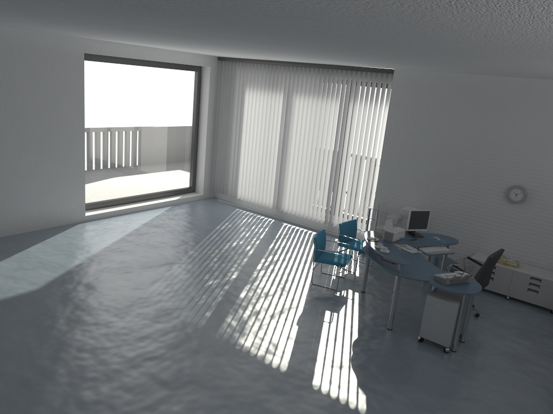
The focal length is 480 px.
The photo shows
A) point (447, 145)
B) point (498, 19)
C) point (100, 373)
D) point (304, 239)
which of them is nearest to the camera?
point (498, 19)

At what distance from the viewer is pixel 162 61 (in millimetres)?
9460

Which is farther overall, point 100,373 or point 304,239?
point 304,239

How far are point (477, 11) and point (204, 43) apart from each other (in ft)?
15.4

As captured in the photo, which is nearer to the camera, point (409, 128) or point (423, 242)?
point (423, 242)

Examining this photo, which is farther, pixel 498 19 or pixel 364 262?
pixel 364 262

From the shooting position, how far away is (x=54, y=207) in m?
8.23

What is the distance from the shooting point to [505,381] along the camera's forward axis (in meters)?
5.05

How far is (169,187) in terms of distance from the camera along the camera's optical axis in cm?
1067

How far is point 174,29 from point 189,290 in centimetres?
339

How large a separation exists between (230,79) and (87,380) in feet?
24.5

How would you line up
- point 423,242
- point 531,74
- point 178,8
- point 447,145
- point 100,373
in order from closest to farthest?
point 178,8
point 100,373
point 531,74
point 423,242
point 447,145

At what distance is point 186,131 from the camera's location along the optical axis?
1069cm

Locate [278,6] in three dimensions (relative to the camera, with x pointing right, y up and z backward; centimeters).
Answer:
(1, 104, -247)

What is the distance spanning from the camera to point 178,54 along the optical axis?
9604 mm

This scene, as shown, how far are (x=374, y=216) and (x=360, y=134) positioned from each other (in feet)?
5.01

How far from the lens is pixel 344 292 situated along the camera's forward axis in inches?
268

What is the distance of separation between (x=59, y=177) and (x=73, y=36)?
2333 mm

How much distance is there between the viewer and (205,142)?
10808 mm

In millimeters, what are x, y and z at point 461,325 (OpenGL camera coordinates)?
(2103, -1354, -5445)

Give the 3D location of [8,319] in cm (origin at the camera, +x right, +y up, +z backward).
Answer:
(-296, -125, -528)

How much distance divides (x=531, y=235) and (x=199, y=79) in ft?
23.7

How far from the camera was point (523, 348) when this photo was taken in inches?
227
